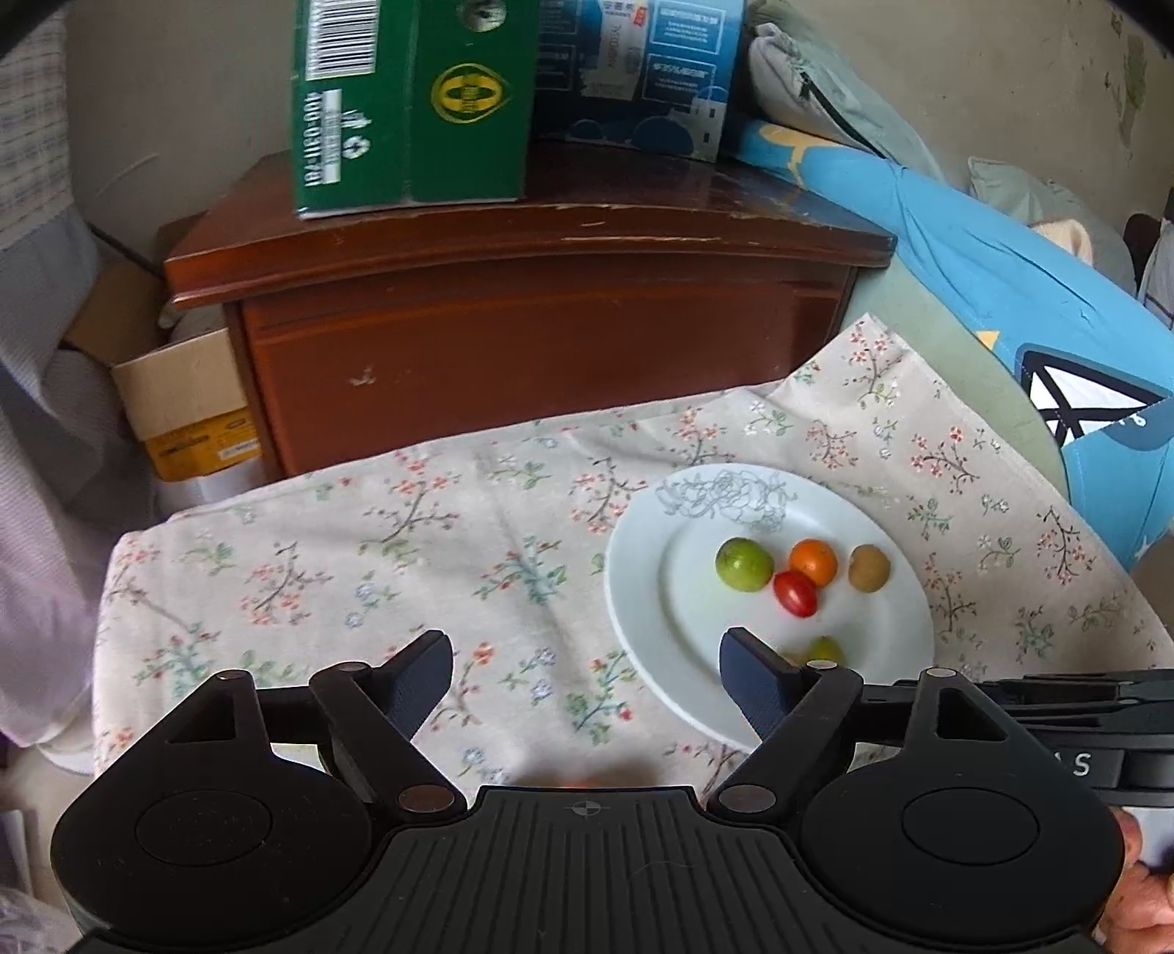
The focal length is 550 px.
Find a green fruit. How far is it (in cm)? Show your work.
Position in the image: (743, 564)
Edge pixels: (730, 587), (758, 544)
Span in the image = √((758 − 730)² + (587 − 544)²) = 51 px
Actual span ≈ 3.0 cm
Distance from the camera = focal length × actual span ÷ span in the image = 550 × 3.0 ÷ 51 = 32.4 cm
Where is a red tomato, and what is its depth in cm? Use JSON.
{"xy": [797, 594], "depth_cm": 28.1}
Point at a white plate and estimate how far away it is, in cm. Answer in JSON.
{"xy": [670, 607], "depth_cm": 28.3}
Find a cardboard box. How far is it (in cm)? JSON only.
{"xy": [413, 100], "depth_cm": 18.6}
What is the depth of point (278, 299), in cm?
23.3
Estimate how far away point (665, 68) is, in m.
0.383
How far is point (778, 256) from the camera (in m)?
0.321
